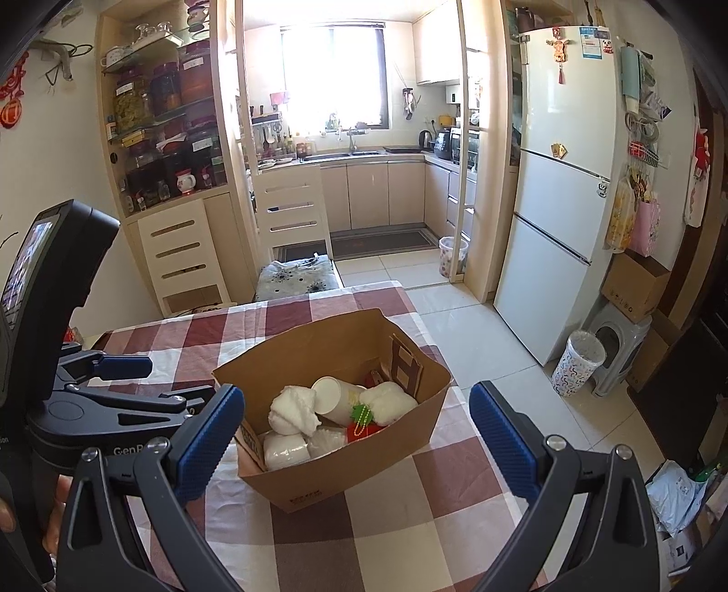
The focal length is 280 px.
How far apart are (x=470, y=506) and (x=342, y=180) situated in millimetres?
2562

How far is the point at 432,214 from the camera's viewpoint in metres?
2.565

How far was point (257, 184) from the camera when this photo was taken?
4.232 feet

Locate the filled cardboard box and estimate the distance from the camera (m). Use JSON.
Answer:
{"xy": [364, 469], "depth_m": 0.293}

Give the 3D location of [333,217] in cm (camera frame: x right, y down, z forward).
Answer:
(-23.0, -83.9, 262.1)

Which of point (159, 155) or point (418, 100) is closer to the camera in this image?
point (159, 155)

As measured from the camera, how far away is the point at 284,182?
1.305m

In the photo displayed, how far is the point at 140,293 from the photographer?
3.892 feet

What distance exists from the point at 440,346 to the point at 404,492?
1261 millimetres

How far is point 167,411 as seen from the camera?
112 millimetres

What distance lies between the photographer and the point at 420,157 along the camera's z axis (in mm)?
2362

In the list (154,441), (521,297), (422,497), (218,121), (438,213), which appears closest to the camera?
(154,441)

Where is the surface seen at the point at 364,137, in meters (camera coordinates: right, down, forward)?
(0.073, -1.782, 2.617)

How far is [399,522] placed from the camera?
0.918 ft

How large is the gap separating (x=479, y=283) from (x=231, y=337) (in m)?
1.650

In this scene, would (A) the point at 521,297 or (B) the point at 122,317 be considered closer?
(B) the point at 122,317

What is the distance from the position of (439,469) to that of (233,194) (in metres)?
1.264

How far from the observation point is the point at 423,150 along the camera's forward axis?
255.0cm
